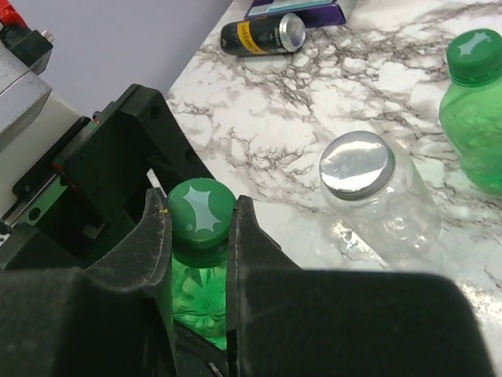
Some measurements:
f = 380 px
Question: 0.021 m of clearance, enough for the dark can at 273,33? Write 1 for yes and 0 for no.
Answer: 0

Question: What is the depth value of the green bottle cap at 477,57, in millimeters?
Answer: 218 mm

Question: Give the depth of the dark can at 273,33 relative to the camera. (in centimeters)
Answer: 55.5 cm

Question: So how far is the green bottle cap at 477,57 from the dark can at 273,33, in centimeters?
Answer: 36.6 cm

